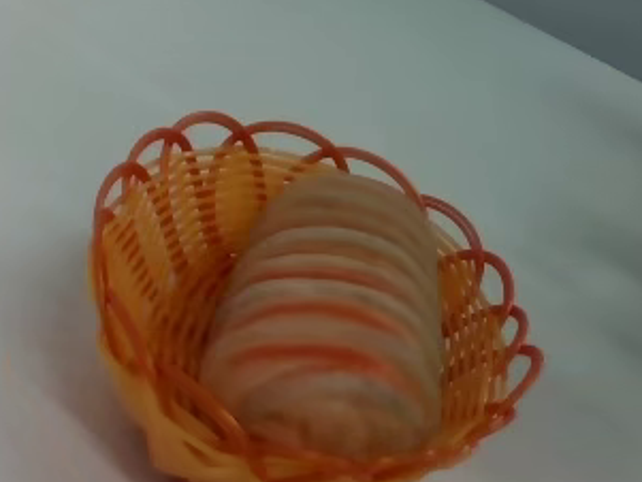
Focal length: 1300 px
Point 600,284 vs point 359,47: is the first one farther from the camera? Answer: no
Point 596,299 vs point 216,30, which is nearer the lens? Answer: point 596,299
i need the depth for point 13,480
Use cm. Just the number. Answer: 32.8
